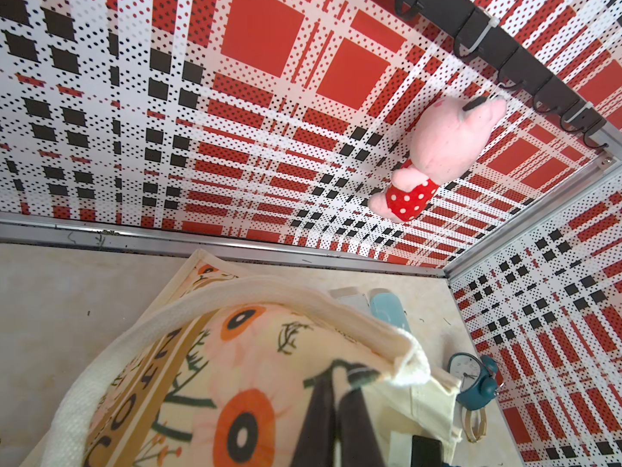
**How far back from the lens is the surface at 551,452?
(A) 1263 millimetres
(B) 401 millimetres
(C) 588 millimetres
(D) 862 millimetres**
(C)

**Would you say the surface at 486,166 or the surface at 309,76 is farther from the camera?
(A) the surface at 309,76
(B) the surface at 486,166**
(B)

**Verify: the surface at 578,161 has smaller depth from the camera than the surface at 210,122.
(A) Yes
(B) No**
(B)

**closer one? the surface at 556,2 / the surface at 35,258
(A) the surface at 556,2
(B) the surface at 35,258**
(A)

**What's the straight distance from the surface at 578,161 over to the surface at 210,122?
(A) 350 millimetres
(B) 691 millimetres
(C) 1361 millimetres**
(B)

